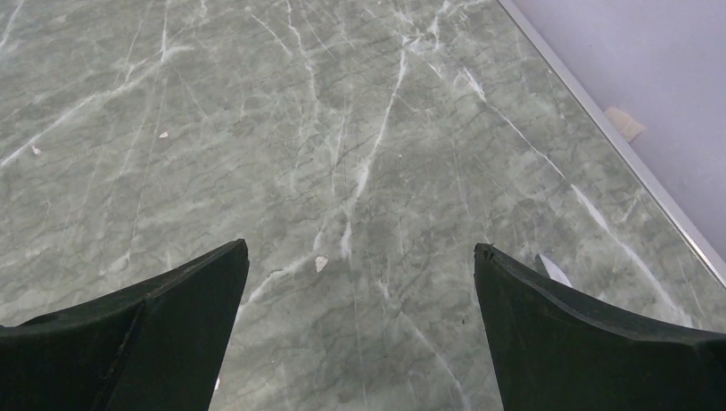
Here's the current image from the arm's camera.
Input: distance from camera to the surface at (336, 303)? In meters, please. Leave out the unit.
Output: 0.199
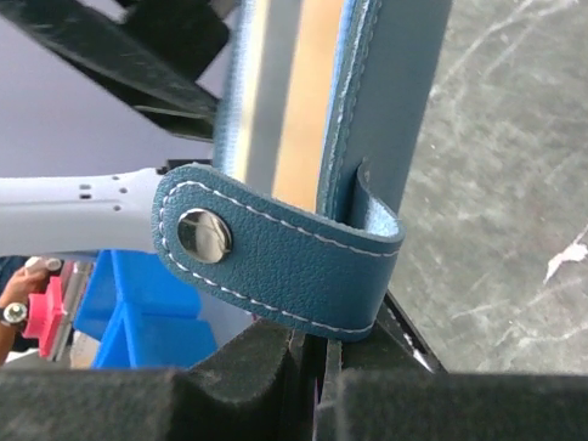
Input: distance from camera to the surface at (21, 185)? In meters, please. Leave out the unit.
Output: 0.440
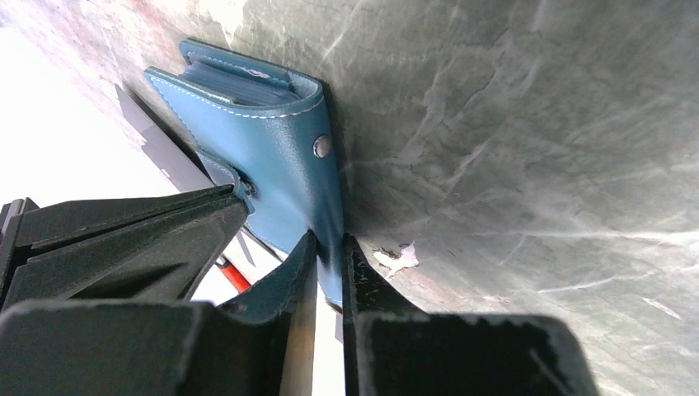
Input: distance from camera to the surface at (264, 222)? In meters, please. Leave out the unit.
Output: 0.168
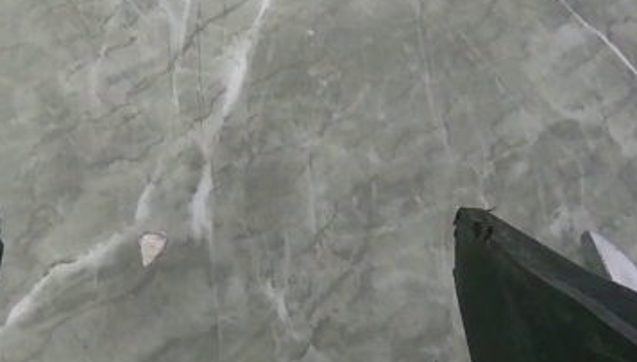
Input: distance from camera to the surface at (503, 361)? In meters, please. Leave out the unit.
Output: 0.124
